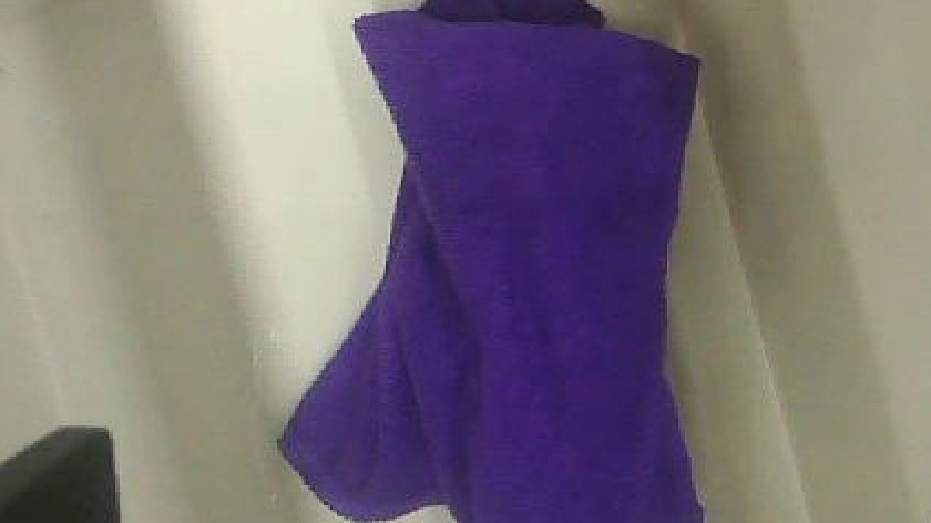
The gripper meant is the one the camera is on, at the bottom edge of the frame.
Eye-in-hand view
(1) How far forward must the end effector still travel before its fingertips draw even with the purple towel at 530,306? Round it.
Solution: 0.15 meters ahead.
